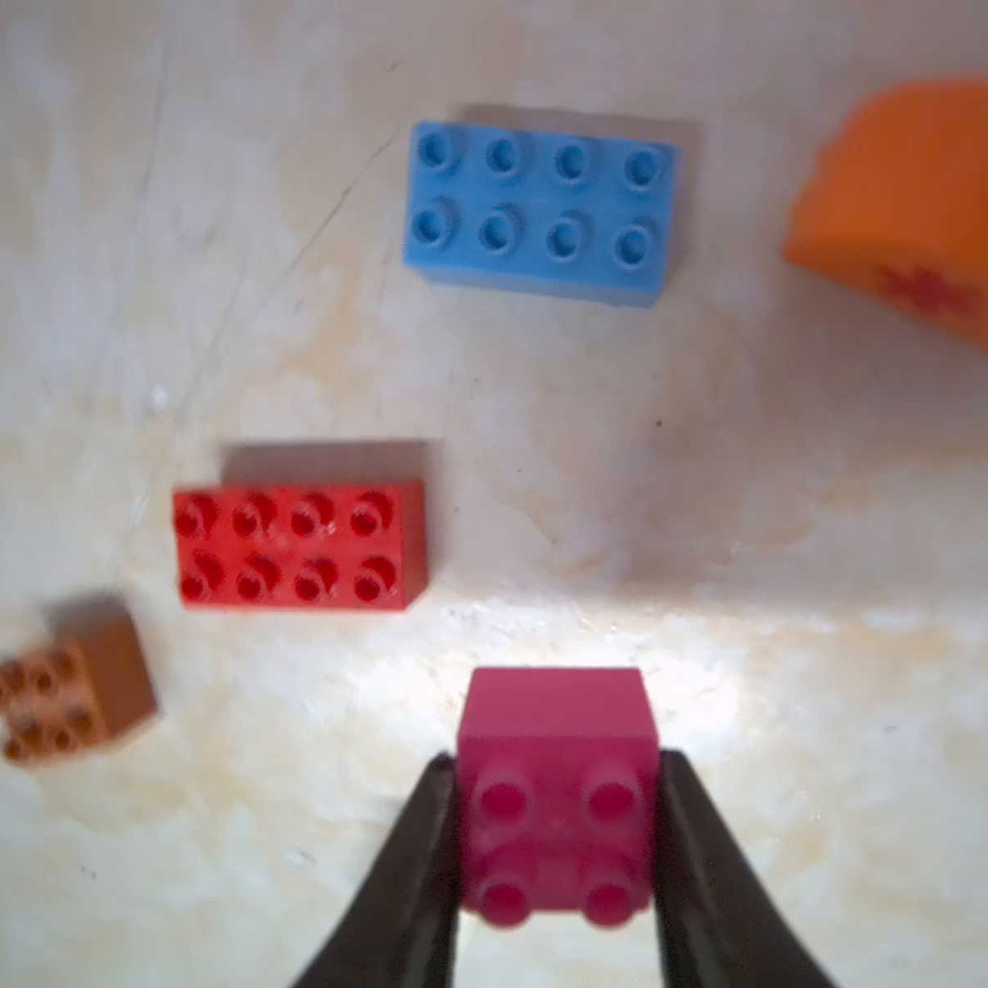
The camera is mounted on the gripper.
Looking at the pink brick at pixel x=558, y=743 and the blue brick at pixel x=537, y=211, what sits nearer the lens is the pink brick.
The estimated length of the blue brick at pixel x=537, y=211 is 2.6 inches.
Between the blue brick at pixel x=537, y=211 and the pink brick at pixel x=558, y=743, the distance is 4.5 inches.
